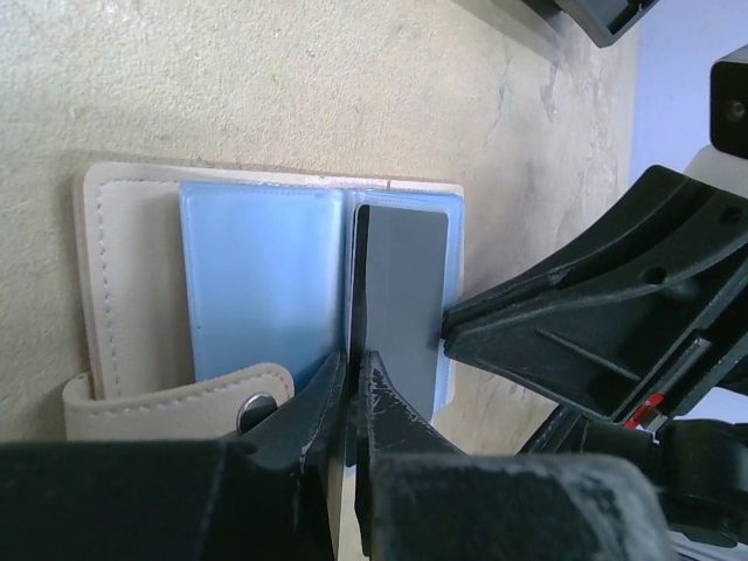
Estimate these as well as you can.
Input: From the tips of the fingers, how far is it to the card holder at pixel [251, 282], in inches? Number only.
Output: 1.9
Input: How much more must the gripper move forward for its fingers to be level with the grey credit card at pixel [400, 275], in inches? Number only.
Output: 1.1
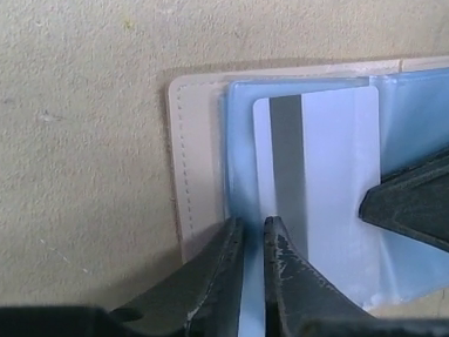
Input: From the tips of the fingers, how far is it to the card holder at pixel [432, 106], in inches? Number only.
Output: 3.8
